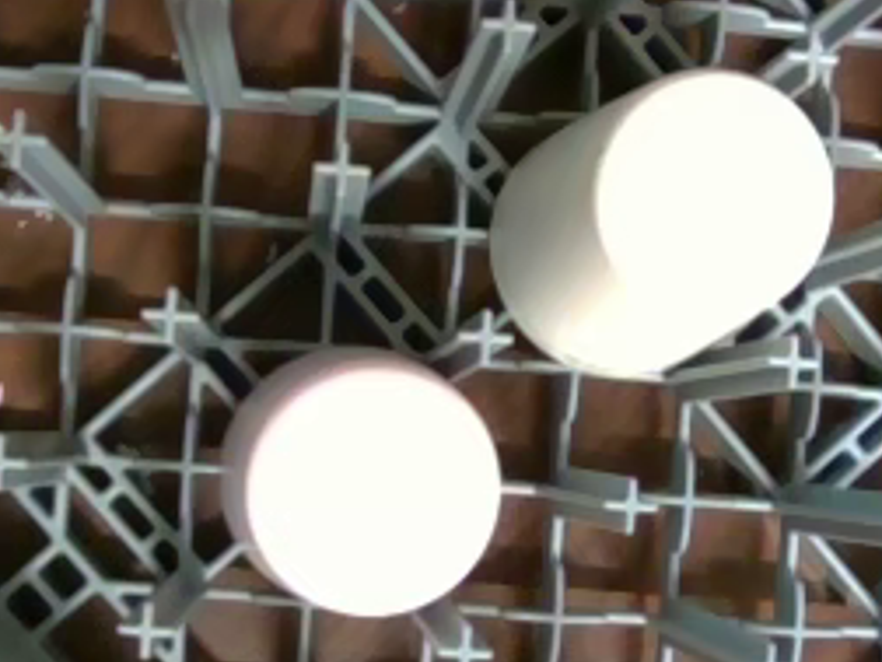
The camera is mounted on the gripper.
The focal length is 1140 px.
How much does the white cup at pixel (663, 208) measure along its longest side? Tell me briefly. The actual length of the white cup at pixel (663, 208) is close to 3.5 in.
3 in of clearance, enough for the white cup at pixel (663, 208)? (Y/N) Y
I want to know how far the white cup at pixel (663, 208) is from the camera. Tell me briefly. The white cup at pixel (663, 208) is at a depth of 10.1 in.
